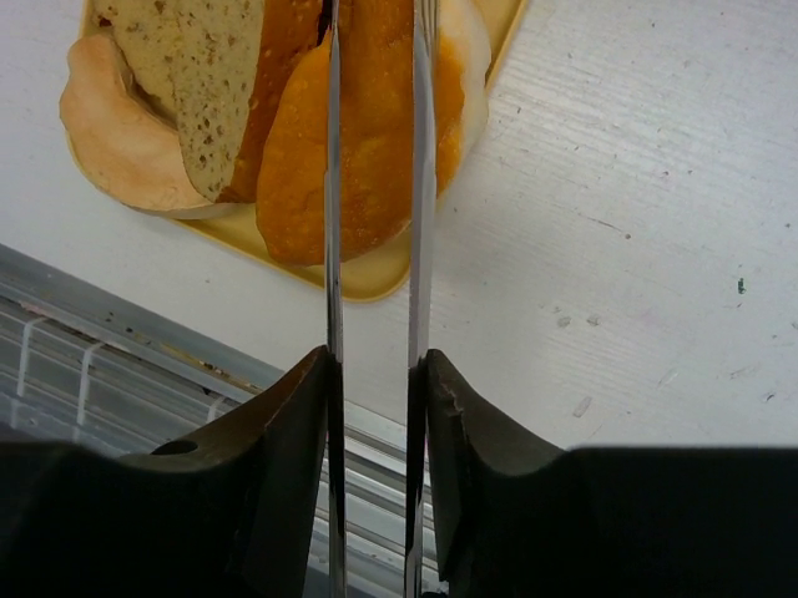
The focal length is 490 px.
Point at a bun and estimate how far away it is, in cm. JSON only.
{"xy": [112, 136], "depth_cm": 24.6}
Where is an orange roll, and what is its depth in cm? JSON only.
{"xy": [368, 136], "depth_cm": 17.3}
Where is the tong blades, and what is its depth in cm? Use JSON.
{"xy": [331, 187], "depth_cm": 18.4}
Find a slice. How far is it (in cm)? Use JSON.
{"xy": [200, 75], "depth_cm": 20.5}
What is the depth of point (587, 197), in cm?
25.0
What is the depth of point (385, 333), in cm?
29.2
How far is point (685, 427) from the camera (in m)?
0.272
